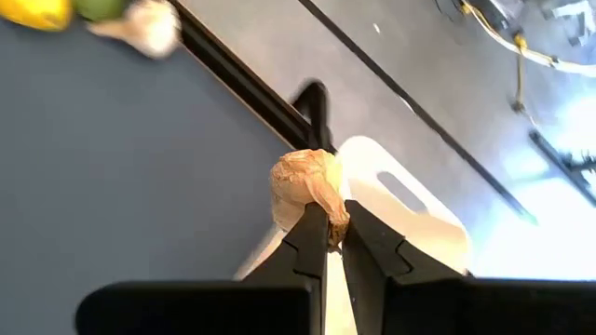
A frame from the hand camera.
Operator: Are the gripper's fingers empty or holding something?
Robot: Holding something
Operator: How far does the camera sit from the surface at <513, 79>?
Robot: It's 231 cm away.
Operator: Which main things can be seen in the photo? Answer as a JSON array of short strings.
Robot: ["black gripper", "tan papery-skinned bulb", "white board-like object with a slot", "dark grey surface", "garlic bulb", "yellow object", "green object", "cables"]
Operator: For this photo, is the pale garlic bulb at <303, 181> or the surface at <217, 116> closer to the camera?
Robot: That's the pale garlic bulb at <303, 181>.
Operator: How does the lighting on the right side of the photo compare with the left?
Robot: The right side has a bright, washed-out glare, while the left side is darker and more even.
